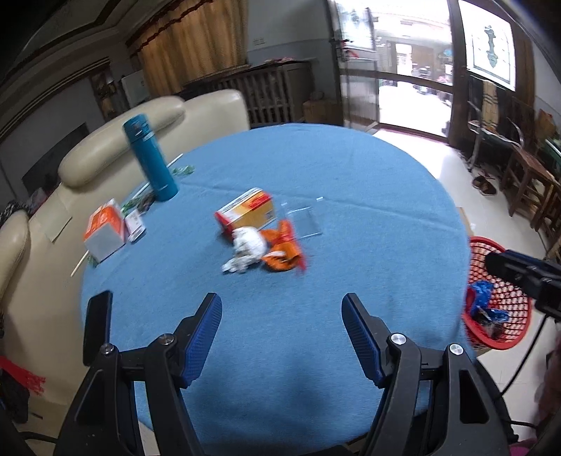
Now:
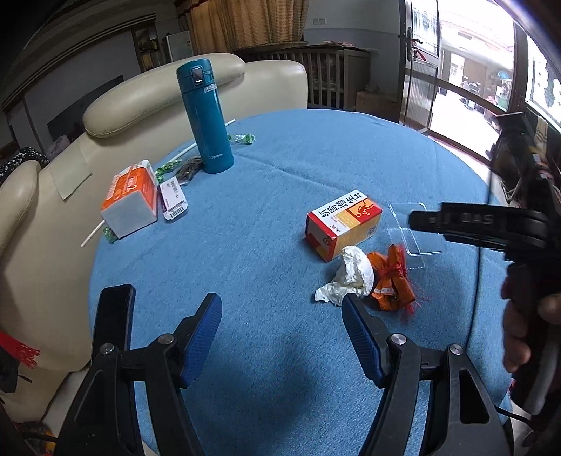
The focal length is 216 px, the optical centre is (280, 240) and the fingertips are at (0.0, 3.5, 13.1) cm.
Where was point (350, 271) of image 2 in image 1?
[237, 243]
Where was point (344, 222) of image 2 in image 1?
[238, 212]
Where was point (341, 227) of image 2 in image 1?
[235, 216]
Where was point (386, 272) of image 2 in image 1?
[276, 241]
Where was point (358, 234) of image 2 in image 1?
[255, 219]
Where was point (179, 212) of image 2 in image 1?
[139, 234]
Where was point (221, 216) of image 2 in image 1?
[168, 231]
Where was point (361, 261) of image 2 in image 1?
[245, 234]
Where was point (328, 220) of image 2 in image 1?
[227, 213]
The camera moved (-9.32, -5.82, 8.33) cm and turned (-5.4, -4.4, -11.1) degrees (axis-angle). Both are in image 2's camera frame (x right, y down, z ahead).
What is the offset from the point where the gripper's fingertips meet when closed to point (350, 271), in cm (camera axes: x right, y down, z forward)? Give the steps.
In image 1: (237, 243)
Lens distortion: small
Corrected for the turn = (237, 243) rotated by (5.4, 4.4, 11.1) degrees = (256, 216)
Parallax in x = 256 − 350 = -94 px
Pixels from centre = 256 − 280 = -24 px
Depth = (focal length × move right − pixels from centre × move ahead) ÷ parallax = (216 × (-9.32) − (-24) × 8.33) ÷ (-94) = (-2013.12 − (-199.92)) ÷ (-94) = -1813.2 ÷ (-94) = 19.3 cm
Right of the camera ≈ 6.6 cm
Down from the camera ≈ 2.9 cm
From the fingertips = (right, down, depth) − fingertips = (6.6, 2.9, 19.3) − (0.0, 3.5, 13.1) = (6.6, -0.6, 6.2) cm
Between the fingers? no
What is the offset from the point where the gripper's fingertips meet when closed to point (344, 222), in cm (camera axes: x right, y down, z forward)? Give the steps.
In image 1: (238, 212)
Lens distortion: small
Corrected for the turn = (238, 212) rotated by (5.4, 4.4, 11.1) degrees = (262, 185)
Parallax in x = 262 − 344 = -82 px
Pixels from centre = 262 − 280 = -18 px
Depth = (focal length × move right − pixels from centre × move ahead) ÷ parallax = (216 × (-9.32) − (-18) × 8.33) ÷ (-82) = (-2013.12 − (-149.94)) ÷ (-82) = -1863.18 ÷ (-82) = 22.7 cm
Right of the camera ≈ 7.0 cm
Down from the camera ≈ -2.0 cm
From the fingertips = (right, down, depth) − fingertips = (7.0, -2.0, 22.7) − (0.0, 3.5, 13.1) = (7.0, -5.5, 9.6) cm
Between the fingers? no
